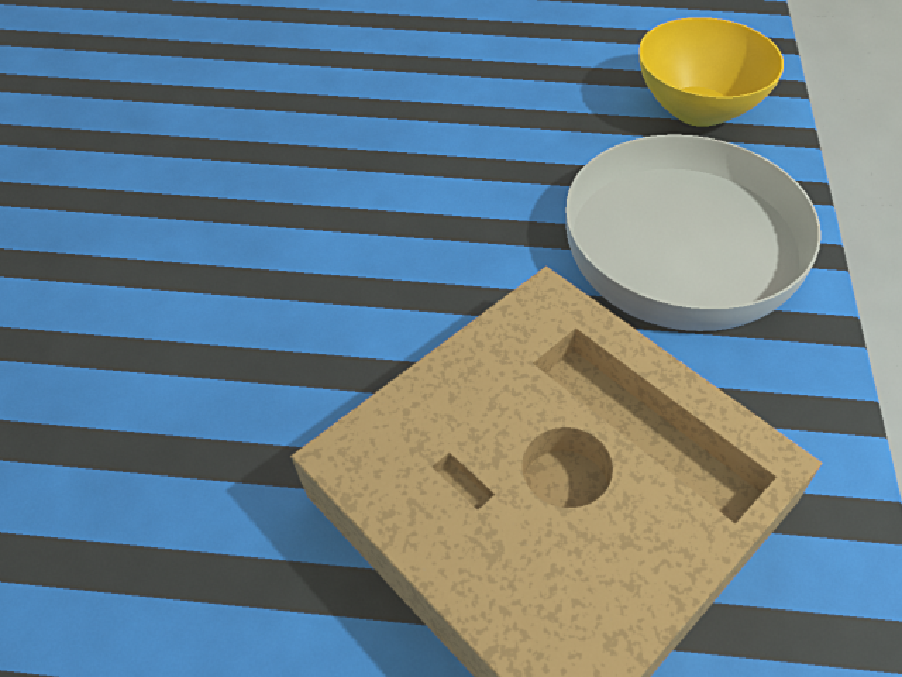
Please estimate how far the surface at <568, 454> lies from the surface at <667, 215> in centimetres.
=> about 17.8 centimetres
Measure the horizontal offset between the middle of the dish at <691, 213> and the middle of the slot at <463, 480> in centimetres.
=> about 20.3 centimetres
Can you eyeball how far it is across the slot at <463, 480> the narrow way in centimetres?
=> about 0.9 centimetres
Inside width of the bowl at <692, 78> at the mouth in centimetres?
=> about 8.6 centimetres
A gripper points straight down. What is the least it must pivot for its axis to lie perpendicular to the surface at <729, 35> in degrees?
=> about 71 deg
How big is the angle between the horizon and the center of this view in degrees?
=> about 51 deg
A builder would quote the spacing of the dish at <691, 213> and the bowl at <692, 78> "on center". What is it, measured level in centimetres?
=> about 12.8 centimetres
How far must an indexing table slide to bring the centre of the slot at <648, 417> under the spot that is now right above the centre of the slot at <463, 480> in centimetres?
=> about 8.2 centimetres
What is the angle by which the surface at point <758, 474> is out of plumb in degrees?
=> about 1 deg
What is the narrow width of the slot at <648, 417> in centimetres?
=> about 2.8 centimetres
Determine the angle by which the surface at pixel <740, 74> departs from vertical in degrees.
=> about 39 deg
